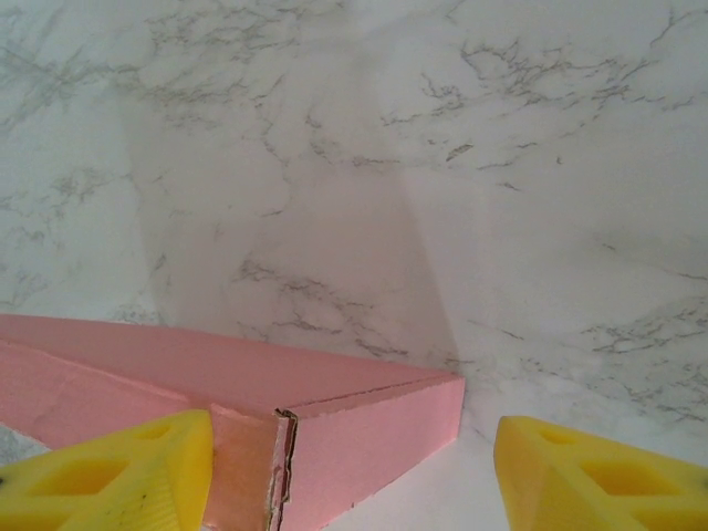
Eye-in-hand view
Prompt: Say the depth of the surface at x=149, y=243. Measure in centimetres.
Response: 33.0 centimetres

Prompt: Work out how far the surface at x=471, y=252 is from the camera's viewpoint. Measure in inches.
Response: 8.2 inches

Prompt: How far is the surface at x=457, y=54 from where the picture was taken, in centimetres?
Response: 23.8 centimetres

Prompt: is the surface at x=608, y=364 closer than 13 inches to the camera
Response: yes

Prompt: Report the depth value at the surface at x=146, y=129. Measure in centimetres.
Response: 36.7 centimetres

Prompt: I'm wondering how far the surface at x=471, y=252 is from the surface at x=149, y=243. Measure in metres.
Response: 0.244 metres

